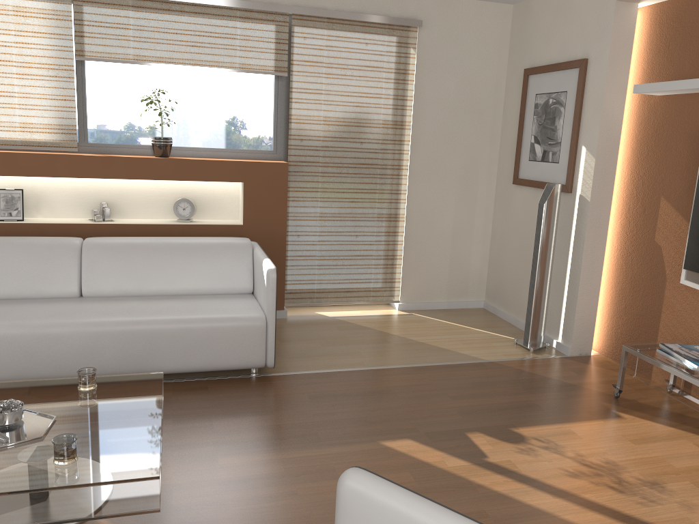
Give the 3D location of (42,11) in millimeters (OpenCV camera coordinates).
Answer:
(-1998, -1633, 3941)

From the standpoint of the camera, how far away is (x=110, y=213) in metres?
4.47

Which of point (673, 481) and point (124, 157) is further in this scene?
point (124, 157)

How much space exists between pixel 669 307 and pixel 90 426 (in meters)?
3.24

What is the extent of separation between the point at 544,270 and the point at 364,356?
1379 mm

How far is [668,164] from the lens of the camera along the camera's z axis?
3660mm

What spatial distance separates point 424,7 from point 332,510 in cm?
378

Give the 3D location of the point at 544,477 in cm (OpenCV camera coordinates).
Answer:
(85, 93, 263)

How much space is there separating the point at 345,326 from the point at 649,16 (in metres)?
2.90

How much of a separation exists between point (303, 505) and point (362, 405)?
955 mm

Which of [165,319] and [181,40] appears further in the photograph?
[181,40]

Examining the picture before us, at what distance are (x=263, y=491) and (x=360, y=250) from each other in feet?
8.88

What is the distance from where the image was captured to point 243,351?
3458mm

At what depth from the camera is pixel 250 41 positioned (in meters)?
4.33

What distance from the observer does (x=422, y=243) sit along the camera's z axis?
16.6 ft

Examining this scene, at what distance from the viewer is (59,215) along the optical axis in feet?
14.4

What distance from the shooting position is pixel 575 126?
4.08m

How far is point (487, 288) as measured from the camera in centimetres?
528

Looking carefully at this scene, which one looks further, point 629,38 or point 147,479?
point 629,38

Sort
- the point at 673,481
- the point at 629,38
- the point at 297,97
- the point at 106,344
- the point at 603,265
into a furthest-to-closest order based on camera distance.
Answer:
the point at 297,97
the point at 603,265
the point at 629,38
the point at 106,344
the point at 673,481

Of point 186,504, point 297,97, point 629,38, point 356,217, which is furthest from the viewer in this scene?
point 356,217

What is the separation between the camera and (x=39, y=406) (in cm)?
239

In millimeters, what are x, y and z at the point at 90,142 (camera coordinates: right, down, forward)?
(-1893, -875, 4424)
